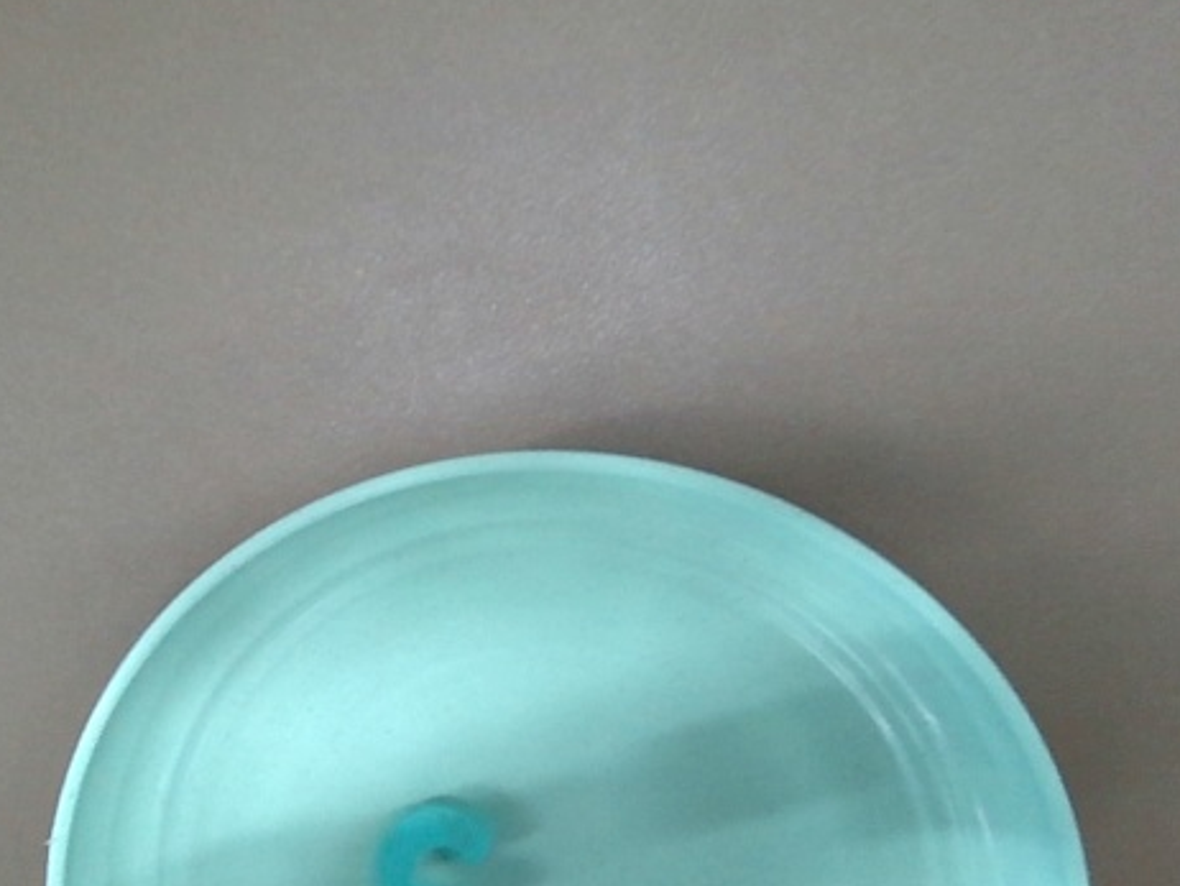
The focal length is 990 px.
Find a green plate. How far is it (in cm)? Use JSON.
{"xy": [721, 731], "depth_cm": 19.1}
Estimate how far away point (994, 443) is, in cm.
18.5
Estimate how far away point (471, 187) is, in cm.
18.3
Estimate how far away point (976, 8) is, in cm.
17.2
